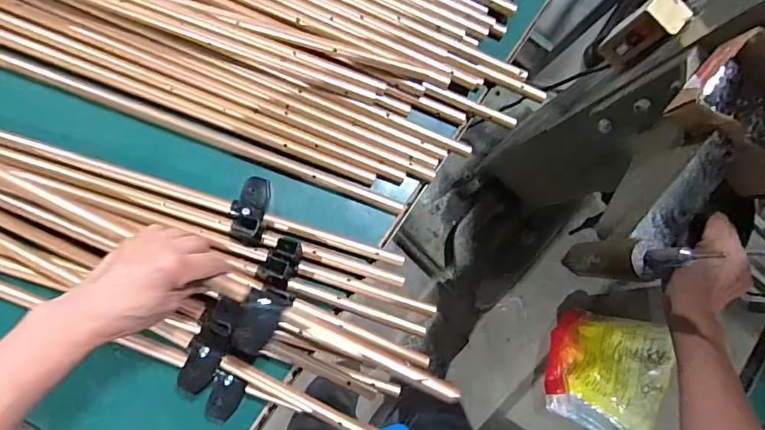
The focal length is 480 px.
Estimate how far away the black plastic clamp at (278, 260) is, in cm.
55.7
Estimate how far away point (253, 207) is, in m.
0.542
